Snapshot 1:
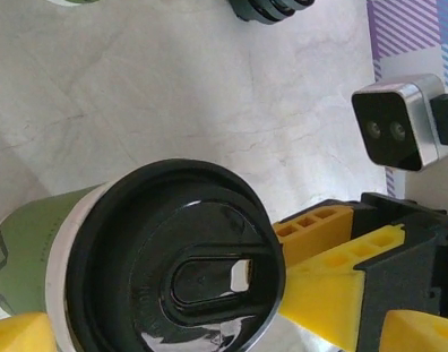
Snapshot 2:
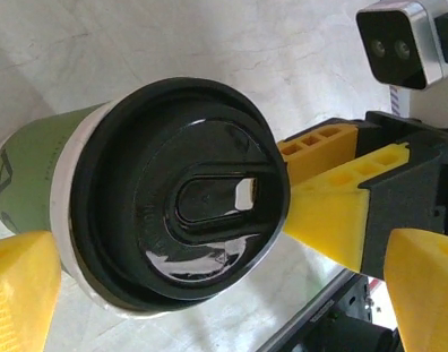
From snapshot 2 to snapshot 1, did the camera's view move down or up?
up

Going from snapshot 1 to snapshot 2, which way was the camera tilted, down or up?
down

